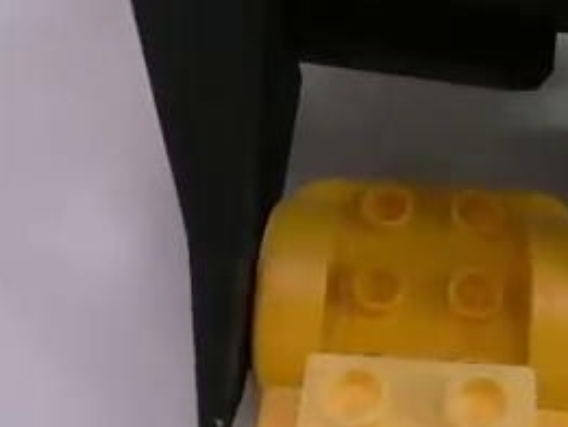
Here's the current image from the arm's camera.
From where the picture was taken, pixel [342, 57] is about 153 mm away.
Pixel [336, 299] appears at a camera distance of 140 mm.
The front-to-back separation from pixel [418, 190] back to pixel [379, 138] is 42 mm.
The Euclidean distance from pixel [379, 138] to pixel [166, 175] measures 47 mm.
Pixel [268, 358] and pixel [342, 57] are 55 mm apart.
